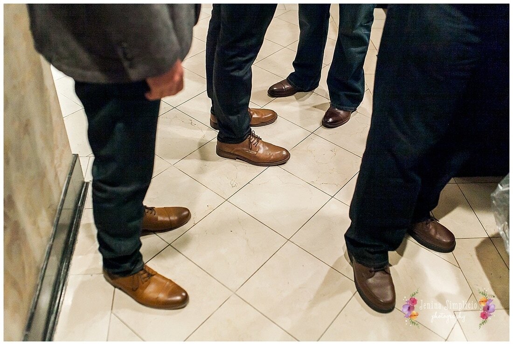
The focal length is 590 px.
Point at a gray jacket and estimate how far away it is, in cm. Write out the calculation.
Location: (113, 39)
Edges: (35, 39), (191, 37)
Apparent size = sqrt((191 - 35)^2 + (39 - 37)^2) = 156 px
Actual size: about 39.6 cm
Distance from the camera = focal length * actual size / apparent size = 590 * 39.6 / 156 = 149.8 cm
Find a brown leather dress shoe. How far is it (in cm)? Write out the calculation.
Location: (150, 289)
Edges: (103, 275), (188, 300)
Apparent size = sqrt((188 - 103)^2 + (300 - 275)^2) = 89 px
Actual size: about 30.2 cm
Distance from the camera = focal length * actual size / apparent size = 590 * 30.2 / 89 = 200.2 cm
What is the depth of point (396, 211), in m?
1.95
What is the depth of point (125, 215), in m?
1.83
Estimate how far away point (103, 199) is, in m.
1.79
